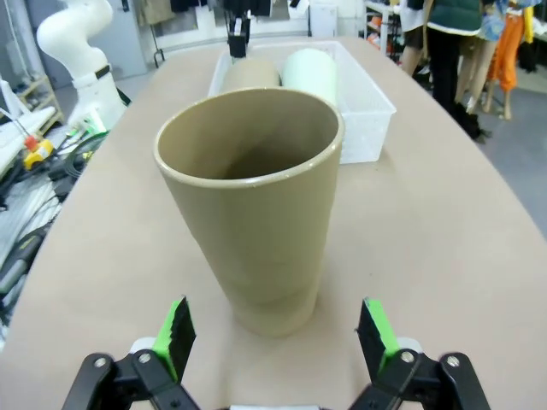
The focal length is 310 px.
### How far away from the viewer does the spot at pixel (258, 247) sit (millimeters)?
Close to 131 mm.

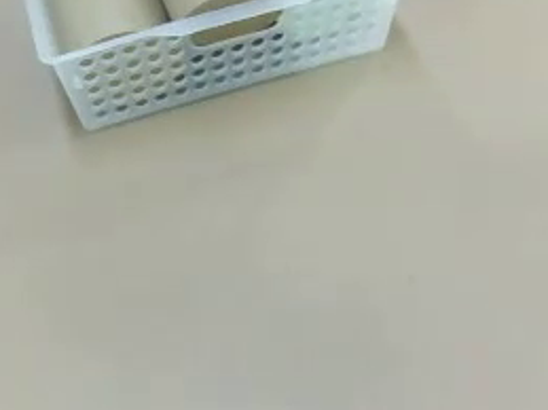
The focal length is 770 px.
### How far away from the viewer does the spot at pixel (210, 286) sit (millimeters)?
Close to 381 mm.

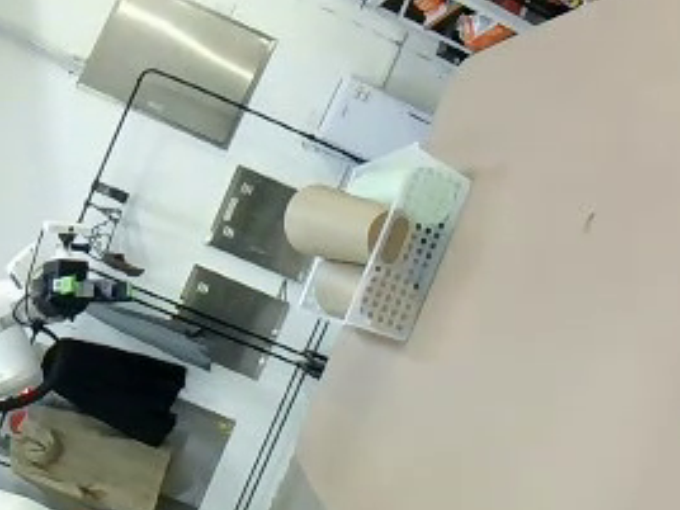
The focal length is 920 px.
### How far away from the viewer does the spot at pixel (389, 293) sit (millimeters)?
Close to 987 mm.

